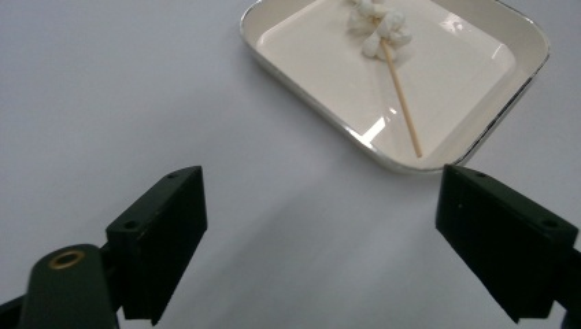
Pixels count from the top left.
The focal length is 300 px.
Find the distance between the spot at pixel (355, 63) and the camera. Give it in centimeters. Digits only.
18.8
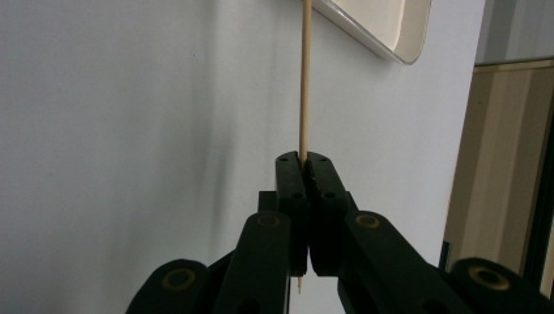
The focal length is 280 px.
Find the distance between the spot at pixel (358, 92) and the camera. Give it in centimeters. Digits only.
19.3
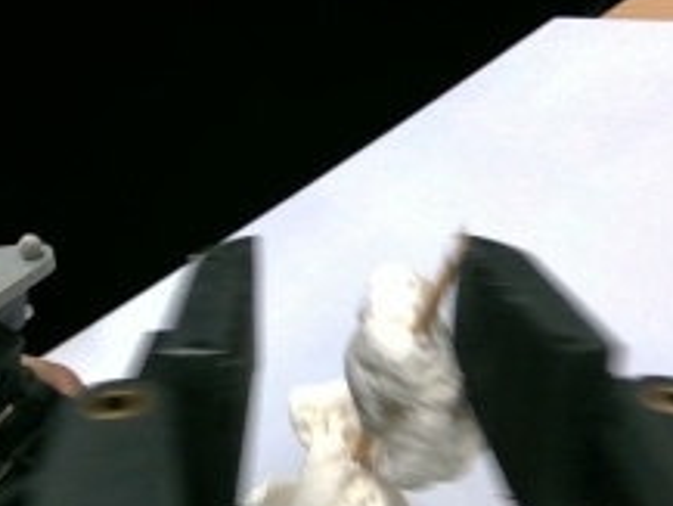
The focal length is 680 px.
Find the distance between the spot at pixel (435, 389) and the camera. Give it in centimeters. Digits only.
9.4
